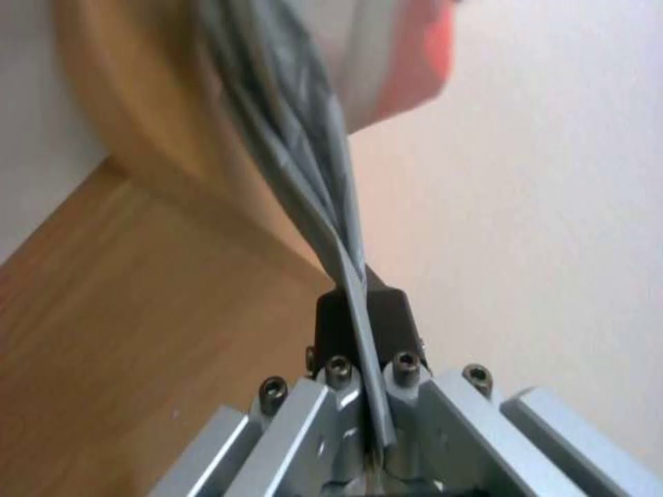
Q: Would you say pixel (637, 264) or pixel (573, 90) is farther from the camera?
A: Pixel (573, 90).
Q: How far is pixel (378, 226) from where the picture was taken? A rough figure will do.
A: About 41 cm.
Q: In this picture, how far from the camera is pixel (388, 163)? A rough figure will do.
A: About 42 cm.
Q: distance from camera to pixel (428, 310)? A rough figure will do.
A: About 37 cm.
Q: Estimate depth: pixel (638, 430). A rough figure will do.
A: About 29 cm.
